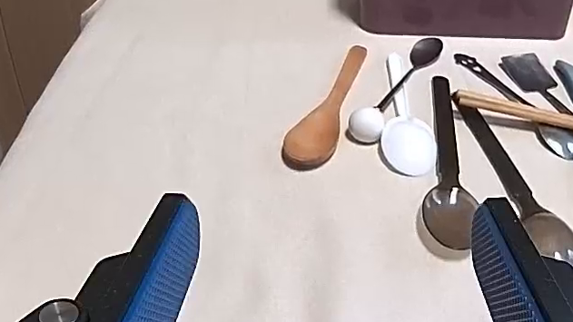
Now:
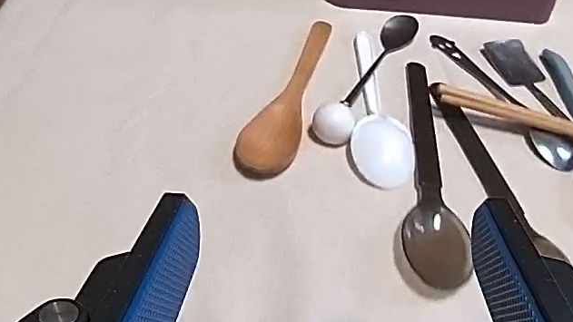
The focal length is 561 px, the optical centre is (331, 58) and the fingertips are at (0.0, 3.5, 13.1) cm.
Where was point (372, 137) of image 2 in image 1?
[400, 135]
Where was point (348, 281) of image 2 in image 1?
[377, 251]
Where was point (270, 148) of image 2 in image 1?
[311, 146]
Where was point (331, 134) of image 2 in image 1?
[365, 134]
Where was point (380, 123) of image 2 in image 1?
[406, 124]
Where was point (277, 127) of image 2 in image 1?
[318, 131]
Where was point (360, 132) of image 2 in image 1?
[389, 131]
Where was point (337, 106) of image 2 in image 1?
[370, 110]
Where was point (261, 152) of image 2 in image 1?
[304, 149]
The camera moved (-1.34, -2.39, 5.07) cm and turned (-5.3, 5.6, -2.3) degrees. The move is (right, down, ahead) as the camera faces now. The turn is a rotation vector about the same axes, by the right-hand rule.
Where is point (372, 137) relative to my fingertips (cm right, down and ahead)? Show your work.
In image 1: (400, 135)
Lens distortion: small
Corrected for the turn = (400, 135) rotated by (5.3, -5.6, 2.3) degrees = (342, 84)
Parallax in y = 84 - 137 = -53 px
Pixels from centre = 84 - 58 = 26 px
Depth = (focal length * move down - pixels from centre * move ahead) / parallax = (561 * (-2.39) - 26 * 5.07) / (-53) = (-1340.79 - 131.82) / (-53) = -1472.61 / (-53) = 27.8 cm
Right of the camera = (x - centre x) * depth / focal length = (372 - 331) * 27.8 / 561 = 2.0 cm
Down from the camera = (y - centre y) * depth / focal length = (137 - 58) * 27.8 / 561 = 3.9 cm
Offset = (right, down, depth) - fingertips = (2.0, 3.9, 27.8) - (0.0, 3.5, 13.1) = (2.0, 0.4, 14.7) cm
If I closed now, would that point be between the fingertips? no
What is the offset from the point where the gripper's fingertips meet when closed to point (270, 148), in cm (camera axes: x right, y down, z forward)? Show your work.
In image 1: (311, 146)
Lens distortion: small
Corrected for the turn = (311, 146) rotated by (5.3, -5.6, 2.3) degrees = (254, 92)
Parallax in y = 92 - 148 = -56 px
Pixels from centre = 92 - 58 = 34 px
Depth = (focal length * move down - pixels from centre * move ahead) / parallax = (561 * (-2.39) - 34 * 5.07) / (-56) = (-1340.79 - 172.38) / (-56) = -1513.17 / (-56) = 27.0 cm
Right of the camera = (x - centre x) * depth / focal length = (270 - 331) * 27.0 / 561 = -2.9 cm
Down from the camera = (y - centre y) * depth / focal length = (148 - 58) * 27.0 / 561 = 4.3 cm
Offset = (right, down, depth) - fingertips = (-2.9, 4.3, 27.0) - (0.0, 3.5, 13.1) = (-2.9, 0.8, 13.9) cm
If I closed now, would that point be between the fingertips? no
